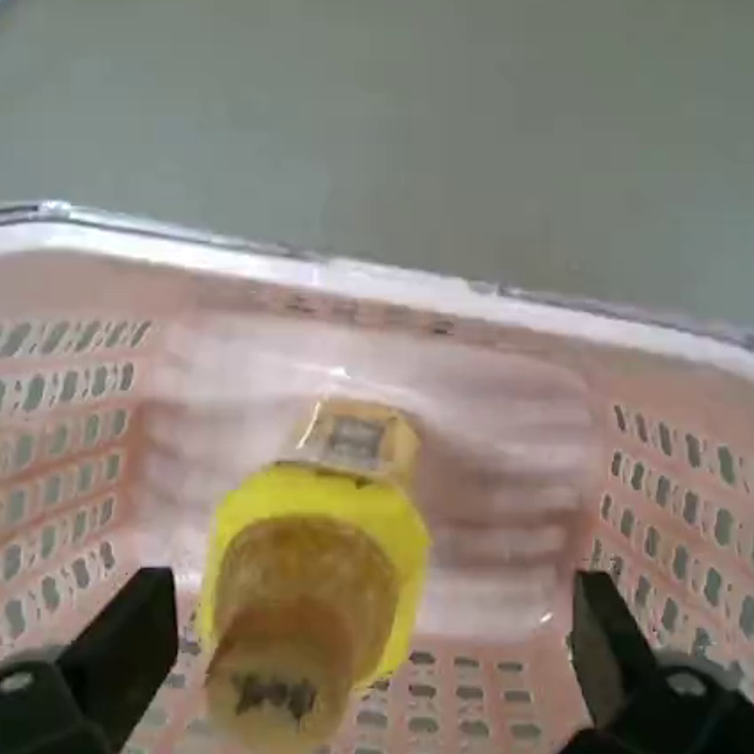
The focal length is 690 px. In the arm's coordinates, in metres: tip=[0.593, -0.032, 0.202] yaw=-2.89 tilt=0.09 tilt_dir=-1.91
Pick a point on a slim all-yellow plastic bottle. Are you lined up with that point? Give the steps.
Slim all-yellow plastic bottle: pixel (309, 593)
Spot straight below the gripper: (379, 552)
Gap right in the image: about -0.015 m
Gap up in the image: about -0.002 m
Image right, in the arm's axes = (cos(yaw), sin(yaw)) = (cos(-2.89), sin(-2.89)) = (-0.969, -0.249)
Image up, in the arm's axes = (-sin(yaw), cos(yaw)) = (0.249, -0.969)
Move = gap right * image right + gap up * image up = -0.015 * (-0.969, -0.249) + (-0.002) * (0.249, -0.969) = (0.014, 0.006) m
New position = tip + move = (0.593, -0.032) + (0.014, 0.006) = (0.607, -0.026) m
Length of the move = sqrt(0.014^2 + 0.006^2) = 0.015 m
Lined up (within 0.02 m)? 0.015 < 0.02, so yes
